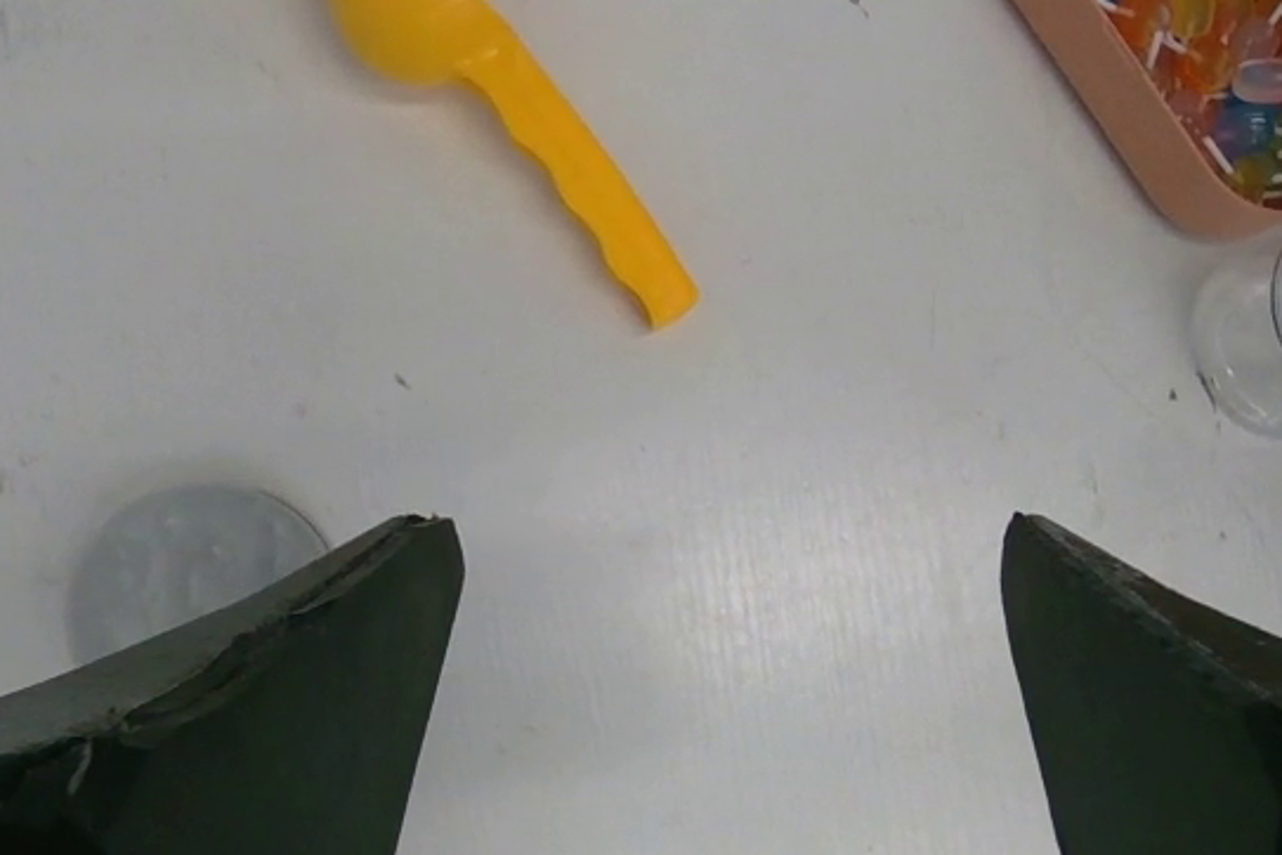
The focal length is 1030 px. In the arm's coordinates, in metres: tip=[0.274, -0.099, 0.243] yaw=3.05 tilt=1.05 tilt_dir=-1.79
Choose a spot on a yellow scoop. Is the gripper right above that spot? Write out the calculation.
Yellow scoop: at (423, 29)
Where the gripper would land: (591, 561)
Gap right in the image: about -0.065 m
Gap up in the image: about 0.176 m
Image right, in the arm's axes = (cos(yaw), sin(yaw)) = (cos(3.05), sin(3.05)) = (-0.996, 0.091)
Image up, in the arm's axes = (-sin(yaw), cos(yaw)) = (-0.091, -0.996)
Move = gap right * image right + gap up * image up = -0.065 * (-0.996, 0.091) + 0.176 * (-0.091, -0.996) = (0.049, -0.181) m
Goal = tip + move = (0.274, -0.099) + (0.049, -0.181) = (0.323, -0.280) m
Length of the move = sqrt(0.049^2 + (-0.181)^2) = 0.188 m
Lined up (within 0.02 m)? 0.188 >= 0.02, so no
